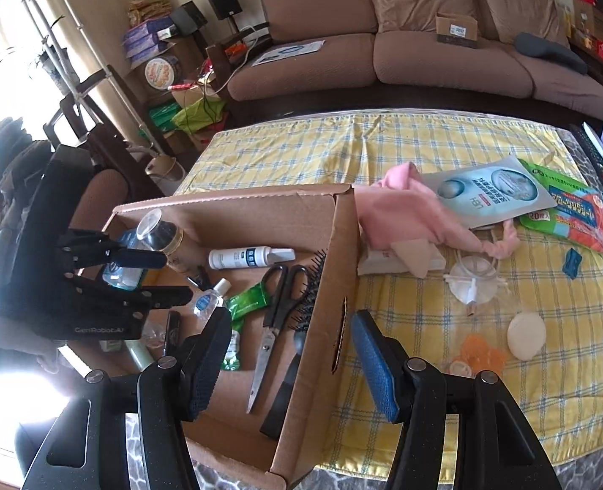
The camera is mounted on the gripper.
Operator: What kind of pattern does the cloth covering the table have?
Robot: It has a checked pattern of crossing lines on a yellow background.
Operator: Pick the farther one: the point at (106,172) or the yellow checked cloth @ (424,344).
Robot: the point at (106,172)
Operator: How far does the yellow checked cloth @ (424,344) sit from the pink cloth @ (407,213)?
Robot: roughly 0.124 m
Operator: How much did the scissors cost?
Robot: I can't tell what the scissors cost from the photo.
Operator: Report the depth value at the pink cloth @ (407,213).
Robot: roughly 0.233 m
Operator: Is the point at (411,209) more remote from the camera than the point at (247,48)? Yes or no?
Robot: no
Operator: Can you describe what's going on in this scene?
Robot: Black gripper jaws are positioned around an open cardboard box holding scissors, a hairbrush, a white tube, bottles and other small items. Beside it, a pink cloth, some packets and a few small objects lie on a covered table. A brown sofa and some clutter are visible in the background.
